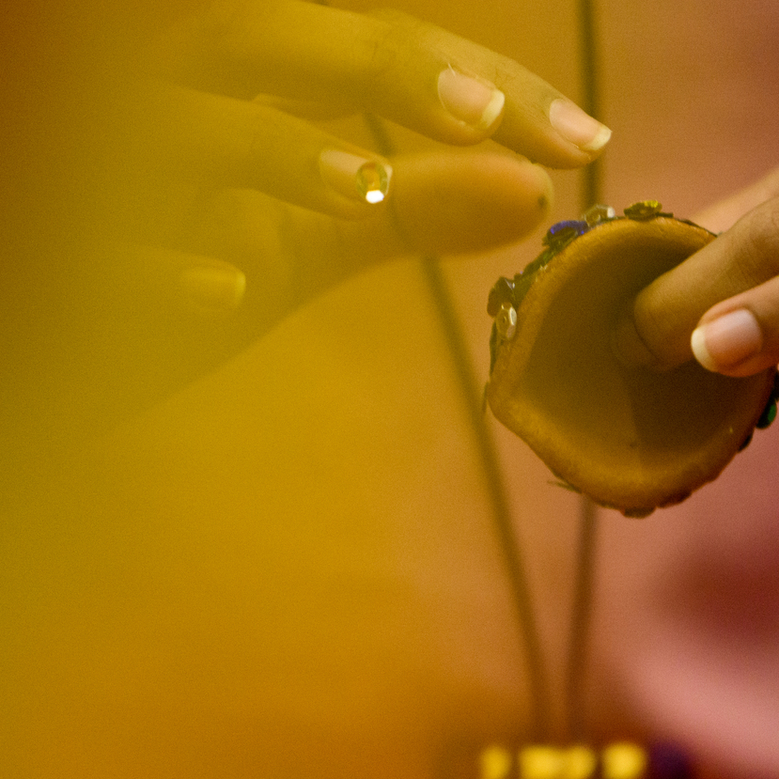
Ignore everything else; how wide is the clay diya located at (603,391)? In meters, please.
I'd estimate 0.062 meters.

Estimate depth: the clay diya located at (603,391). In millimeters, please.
Roughly 233 millimeters from the viewpoint.

